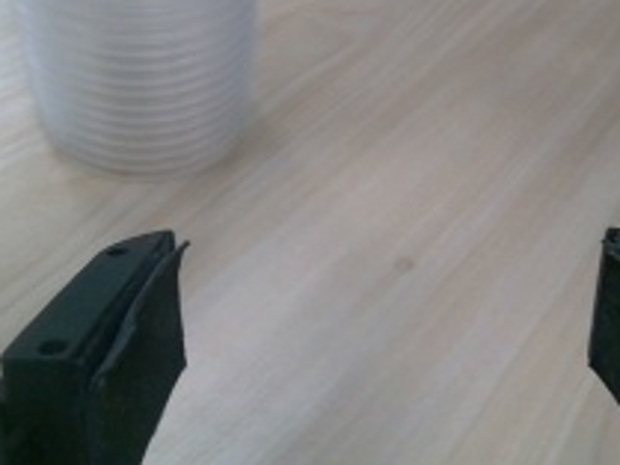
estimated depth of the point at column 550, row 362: 19.0 cm
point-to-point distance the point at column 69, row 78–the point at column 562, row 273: 16.4 cm
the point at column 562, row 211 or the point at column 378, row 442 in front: The point at column 378, row 442
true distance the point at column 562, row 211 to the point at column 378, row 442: 11.2 cm
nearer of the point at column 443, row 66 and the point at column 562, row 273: The point at column 562, row 273
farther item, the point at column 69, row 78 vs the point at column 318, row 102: The point at column 318, row 102
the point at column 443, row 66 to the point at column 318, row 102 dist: 6.1 cm
